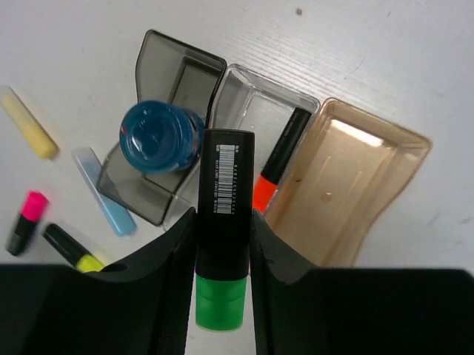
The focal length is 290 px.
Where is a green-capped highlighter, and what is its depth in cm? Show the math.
Position in the image: (226, 175)
Edge pixels: (218, 331), (229, 130)
Size in the image = √((229 - 218)² + (331 - 130)²) = 201 px
True size ≈ 9.7 cm
Distance = focal length · true size / size in the image = 290 · 9.7 / 201 = 14.0 cm
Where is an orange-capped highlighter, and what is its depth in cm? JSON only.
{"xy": [265, 188], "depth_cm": 27.7}
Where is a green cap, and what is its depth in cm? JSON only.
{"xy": [219, 299], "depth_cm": 13.9}
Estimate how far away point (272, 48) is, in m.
0.280
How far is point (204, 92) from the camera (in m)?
0.306
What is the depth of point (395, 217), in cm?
27.0
